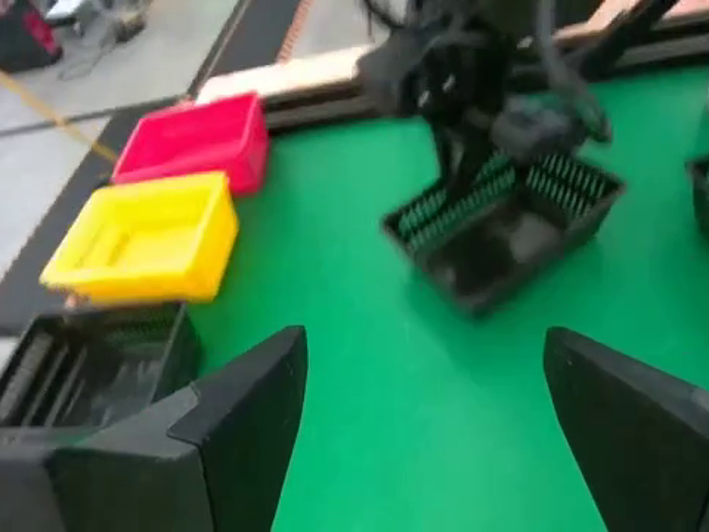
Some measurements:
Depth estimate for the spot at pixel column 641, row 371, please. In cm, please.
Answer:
7.7 centimetres, roughly.
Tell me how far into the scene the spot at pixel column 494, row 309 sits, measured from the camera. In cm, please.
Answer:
Close to 35.8 centimetres.
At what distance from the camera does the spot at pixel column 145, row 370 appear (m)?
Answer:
It's 0.418 metres away.
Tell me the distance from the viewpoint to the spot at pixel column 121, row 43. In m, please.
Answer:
That's 3.557 metres.
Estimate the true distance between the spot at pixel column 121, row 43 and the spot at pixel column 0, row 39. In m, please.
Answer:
It comes to 0.809 metres.
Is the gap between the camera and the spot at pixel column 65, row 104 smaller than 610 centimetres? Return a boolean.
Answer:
True
